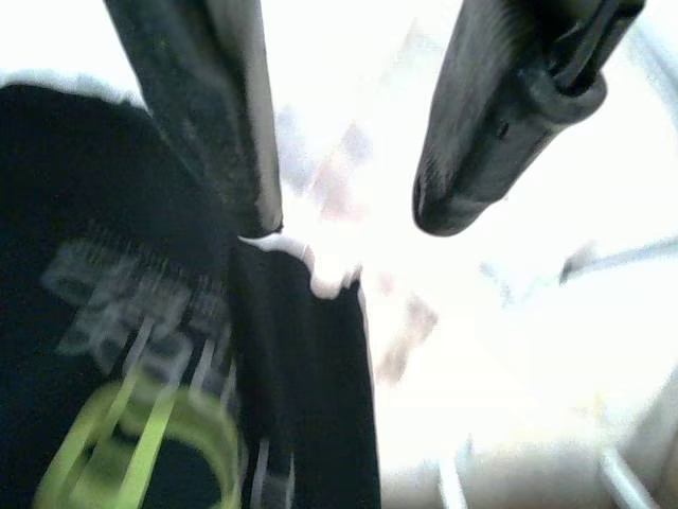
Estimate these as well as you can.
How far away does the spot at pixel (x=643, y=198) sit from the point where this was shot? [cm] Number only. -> 81.4
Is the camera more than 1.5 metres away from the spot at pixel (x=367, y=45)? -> nope
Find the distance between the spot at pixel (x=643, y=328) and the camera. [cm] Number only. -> 93.1
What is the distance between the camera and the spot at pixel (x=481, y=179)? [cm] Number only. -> 7.0
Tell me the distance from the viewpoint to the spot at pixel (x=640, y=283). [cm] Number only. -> 88.2
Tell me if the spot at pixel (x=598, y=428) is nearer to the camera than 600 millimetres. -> nope
